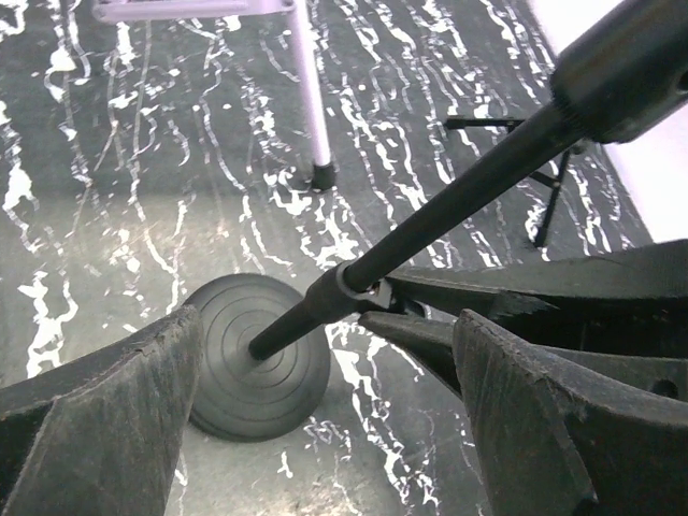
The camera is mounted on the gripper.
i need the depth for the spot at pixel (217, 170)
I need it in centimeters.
It's about 35.9 centimeters away.
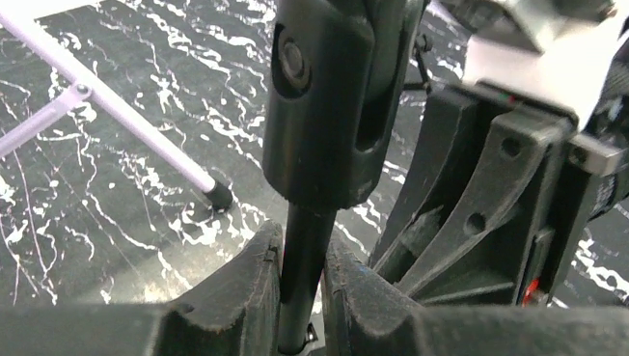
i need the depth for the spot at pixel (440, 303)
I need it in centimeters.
It's about 18.3 centimeters away.
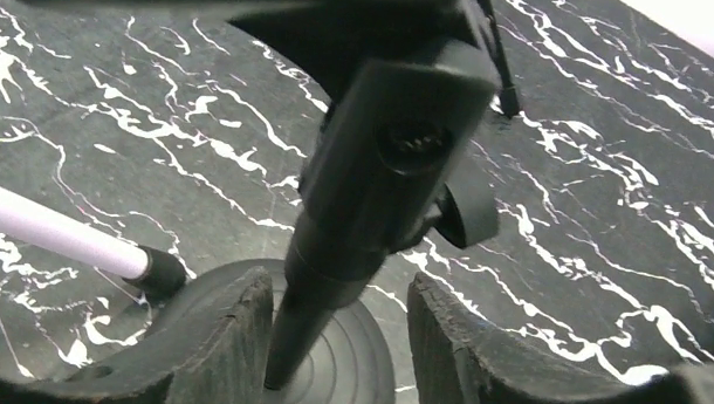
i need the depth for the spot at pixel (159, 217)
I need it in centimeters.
It's about 25.0 centimeters away.
